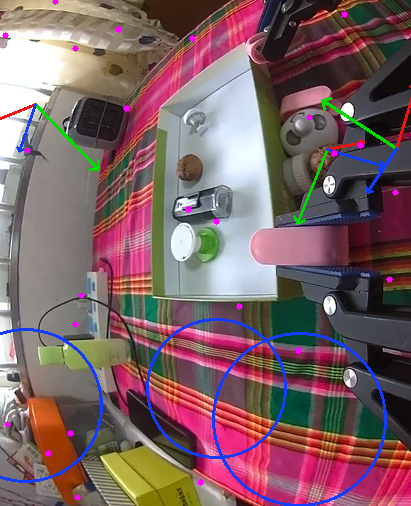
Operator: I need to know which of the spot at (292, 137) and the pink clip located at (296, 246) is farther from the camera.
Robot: The spot at (292, 137).
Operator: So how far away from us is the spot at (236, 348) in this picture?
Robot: 201 mm.
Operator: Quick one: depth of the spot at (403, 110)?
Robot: 39 mm.
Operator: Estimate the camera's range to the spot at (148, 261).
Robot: 319 mm.
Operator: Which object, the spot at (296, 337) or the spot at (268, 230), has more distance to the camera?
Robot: The spot at (296, 337).
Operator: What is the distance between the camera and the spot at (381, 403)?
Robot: 46 mm.
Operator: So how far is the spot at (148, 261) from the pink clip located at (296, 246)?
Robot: 248 mm.
